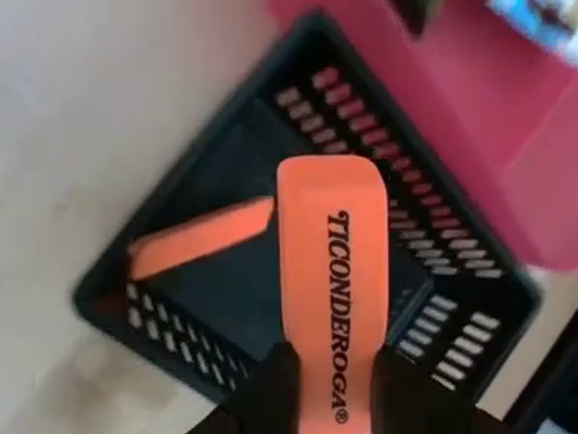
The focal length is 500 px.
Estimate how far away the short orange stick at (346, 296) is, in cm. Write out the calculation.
Physical span ≈ 2.1 cm
Opposite edges: (281, 300), (387, 295)
Span in pixels = sqrt((387 - 281)^2 + (300 - 295)^2) = 106 px
Depth = focal length * physical span / span in pixels = 500 * 2.1 / 106 = 9.9 cm
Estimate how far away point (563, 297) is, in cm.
30.7
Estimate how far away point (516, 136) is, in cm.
26.1
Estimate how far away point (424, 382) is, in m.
0.085
